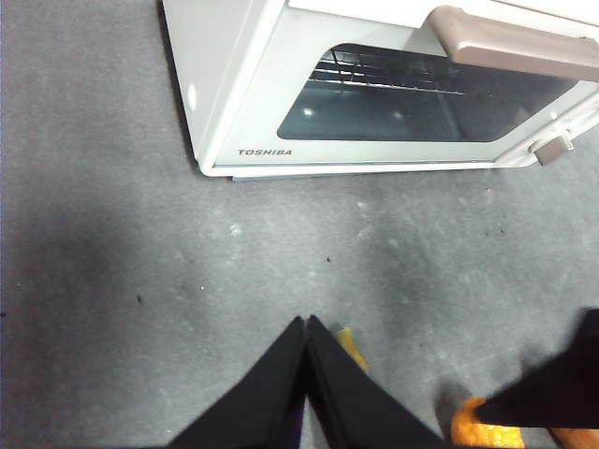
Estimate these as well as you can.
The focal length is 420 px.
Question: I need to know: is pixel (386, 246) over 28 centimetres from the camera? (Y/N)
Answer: Y.

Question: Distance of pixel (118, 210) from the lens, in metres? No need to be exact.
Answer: ~0.30 metres.

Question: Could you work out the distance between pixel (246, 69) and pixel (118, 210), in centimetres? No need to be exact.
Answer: ~14 centimetres.

